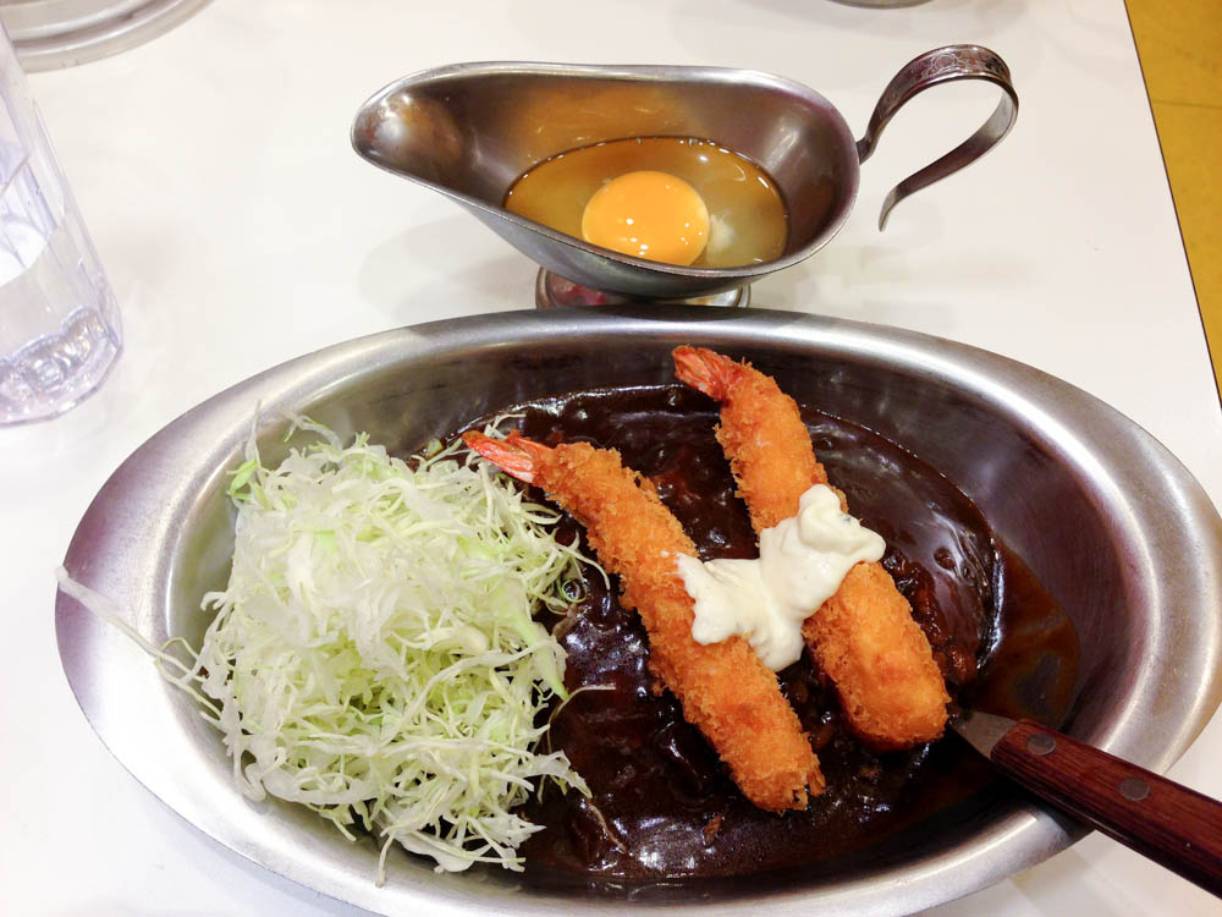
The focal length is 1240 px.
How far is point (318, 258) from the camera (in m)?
0.385
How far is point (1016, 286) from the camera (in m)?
0.383
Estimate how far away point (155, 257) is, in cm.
38.4
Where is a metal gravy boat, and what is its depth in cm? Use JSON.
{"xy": [616, 104], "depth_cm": 36.2}
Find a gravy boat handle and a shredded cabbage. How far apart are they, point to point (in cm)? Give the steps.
Gravy boat handle: at (928, 78), depth: about 31.7 cm
Shredded cabbage: at (389, 646), depth: about 27.7 cm
Difference in the image plane: about 19.1 cm
Depth difference = 31.7 - 27.7 = 4.0 cm
Total distance = sqrt(difference in the image plane^2 + depth difference^2) = sqrt(19.1^2 + 4.0^2) = 19.5 cm
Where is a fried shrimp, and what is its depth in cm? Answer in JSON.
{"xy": [860, 600], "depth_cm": 29.5}
